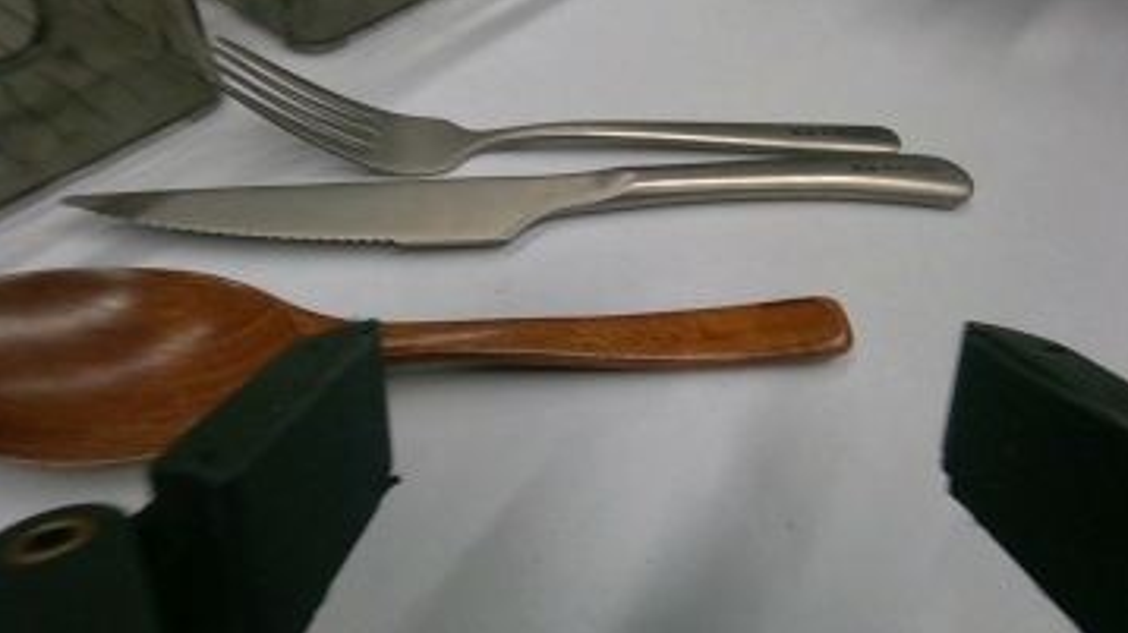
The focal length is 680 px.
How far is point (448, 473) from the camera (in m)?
0.129
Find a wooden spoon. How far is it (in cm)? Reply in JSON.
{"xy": [89, 354], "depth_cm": 11.9}
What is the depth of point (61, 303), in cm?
12.3
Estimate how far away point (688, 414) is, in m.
0.144
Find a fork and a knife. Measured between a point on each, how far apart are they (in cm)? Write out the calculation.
Fork: at (401, 146), depth ≈ 18.0 cm
Knife: at (458, 209), depth ≈ 16.6 cm
Offset in the image plane ≈ 2.6 cm
Depth offset = 18.0 − 16.6 = 1.4 cm
Total distance = √(offset in the image plane² + depth offset²) = √(2.6² + 1.4²) = 3.0 cm
